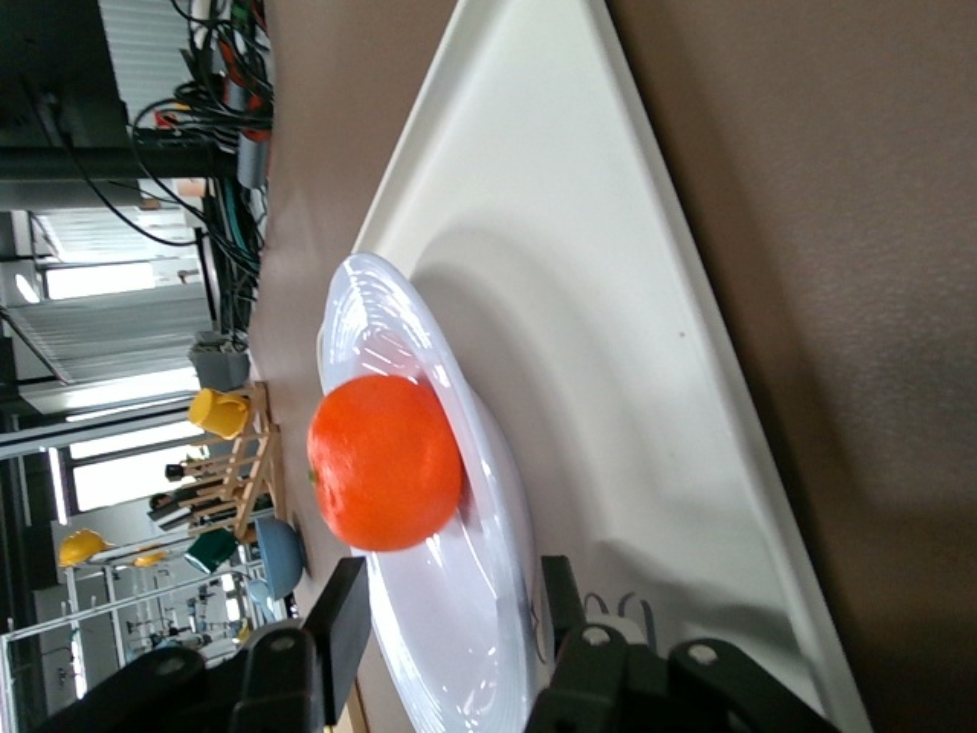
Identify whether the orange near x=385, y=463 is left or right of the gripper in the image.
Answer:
left
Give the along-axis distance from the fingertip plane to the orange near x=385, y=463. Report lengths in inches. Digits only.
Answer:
2.6
